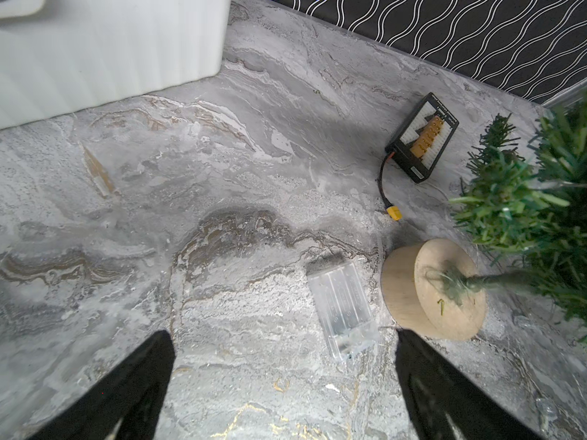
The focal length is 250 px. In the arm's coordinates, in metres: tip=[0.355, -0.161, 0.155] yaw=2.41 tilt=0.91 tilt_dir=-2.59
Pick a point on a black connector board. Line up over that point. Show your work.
Black connector board: at (423, 138)
Where the gripper would land: (231, 328)
Offset right in the picture ≈ 0.245 m
Offset up in the picture ≈ 0.228 m
Picture right, in the arm's axes = (cos(yaw), sin(yaw)) = (cos(2.41), sin(2.41)) = (-0.744, 0.668)
Picture up, in the arm's axes = (-sin(yaw), cos(yaw)) = (-0.668, -0.744)
Move = offset right * picture right + offset up * picture up = 0.245 * (-0.744, 0.668) + 0.228 * (-0.668, -0.744) = (-0.335, -0.006) m
Goal = tip + move = (0.355, -0.161) + (-0.335, -0.006) = (0.020, -0.167) m
Distance to move = sqrt((-0.335)^2 + (-0.006)^2) = 0.335 m
Lined up to begin with (within 0.02 m)? 0.335 >= 0.02, so no
